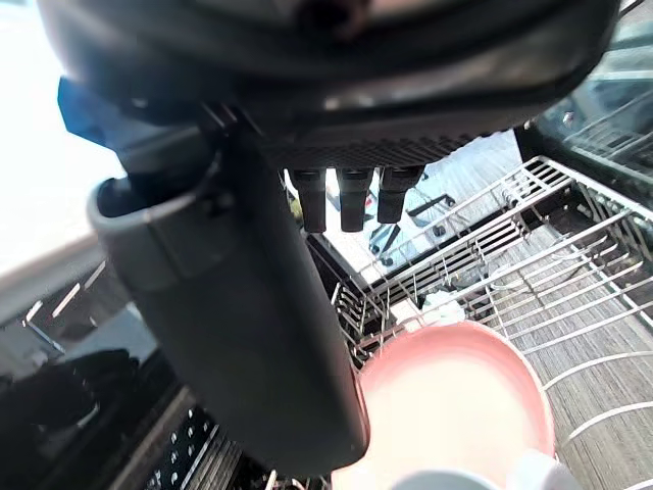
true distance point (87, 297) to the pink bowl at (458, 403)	0.319 m
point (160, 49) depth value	0.041 m
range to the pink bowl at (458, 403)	0.286 m
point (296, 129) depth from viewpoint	0.053 m
